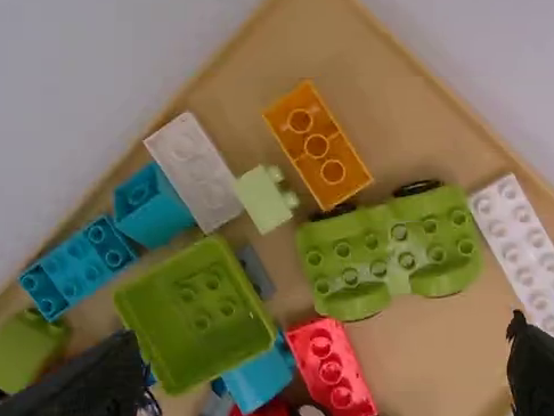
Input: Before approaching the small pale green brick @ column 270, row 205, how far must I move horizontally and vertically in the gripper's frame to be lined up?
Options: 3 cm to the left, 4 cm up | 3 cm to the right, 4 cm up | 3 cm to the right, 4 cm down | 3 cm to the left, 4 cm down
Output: 3 cm to the left, 4 cm down
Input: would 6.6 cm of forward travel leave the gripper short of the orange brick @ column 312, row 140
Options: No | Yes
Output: Yes
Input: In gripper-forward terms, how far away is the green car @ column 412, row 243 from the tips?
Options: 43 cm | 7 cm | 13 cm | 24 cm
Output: 13 cm
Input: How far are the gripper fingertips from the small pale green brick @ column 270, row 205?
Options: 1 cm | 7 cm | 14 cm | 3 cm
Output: 14 cm
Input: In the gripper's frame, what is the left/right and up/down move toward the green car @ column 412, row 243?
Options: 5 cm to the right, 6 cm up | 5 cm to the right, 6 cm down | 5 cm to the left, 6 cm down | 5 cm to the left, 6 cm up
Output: 5 cm to the right, 6 cm down
